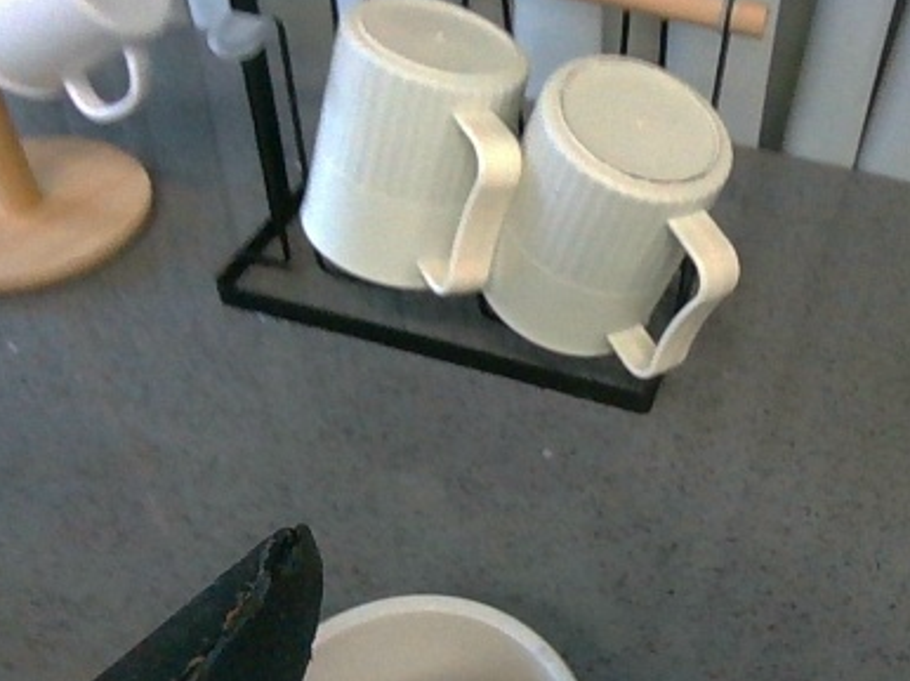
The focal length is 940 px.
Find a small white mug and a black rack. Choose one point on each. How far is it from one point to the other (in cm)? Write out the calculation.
Small white mug: at (413, 180), depth ≈ 37.8 cm
Black rack: at (281, 281), depth ≈ 50.2 cm
Difference in the image plane ≈ 10.1 cm
Depth difference = 50.2 − 37.8 = 12.4 cm
Total distance = √(difference in the image plane² + depth difference²) = √(10.1² + 12.4²) = 16.0 cm
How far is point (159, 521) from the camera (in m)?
0.388
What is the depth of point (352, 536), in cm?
39.0
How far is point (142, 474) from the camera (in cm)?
40.4
